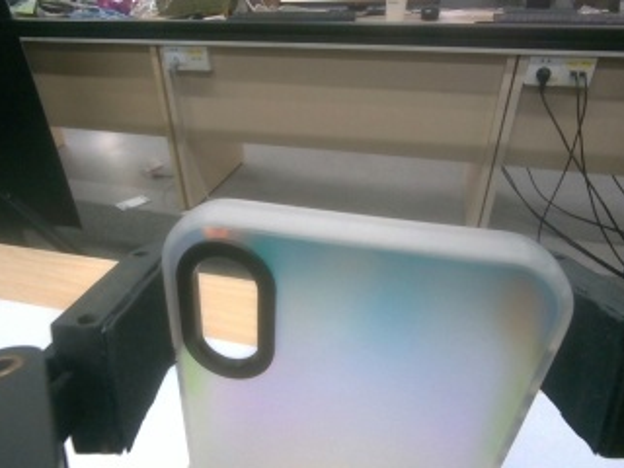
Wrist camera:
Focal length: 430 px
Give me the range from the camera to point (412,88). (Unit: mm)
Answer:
1361
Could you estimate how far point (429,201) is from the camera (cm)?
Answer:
189.1
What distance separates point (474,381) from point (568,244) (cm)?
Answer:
177.1
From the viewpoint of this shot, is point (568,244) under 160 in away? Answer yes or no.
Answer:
yes
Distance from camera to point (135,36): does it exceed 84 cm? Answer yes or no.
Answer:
yes
